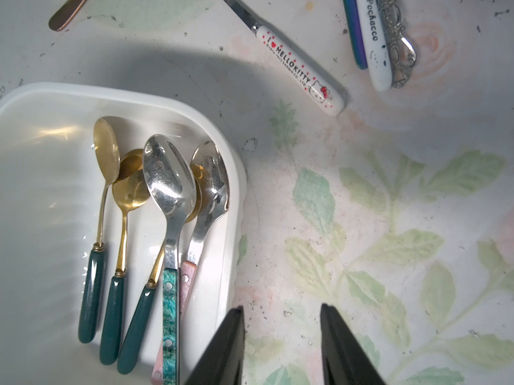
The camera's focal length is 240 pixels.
Work out how far the gripper fingertips are from the white storage box at x=35, y=237. Answer in cm. -> 19.6 cm.
How far to the left or right of where the gripper is pointing is the Hello Kitty spoon at x=300, y=70? Answer in cm. -> Right by 1.9 cm.
Tell me whether the jaws would still fall short of the Hello Kitty spoon at x=300, y=70 once pushed 20 cm along their axis. True or false? -> False.
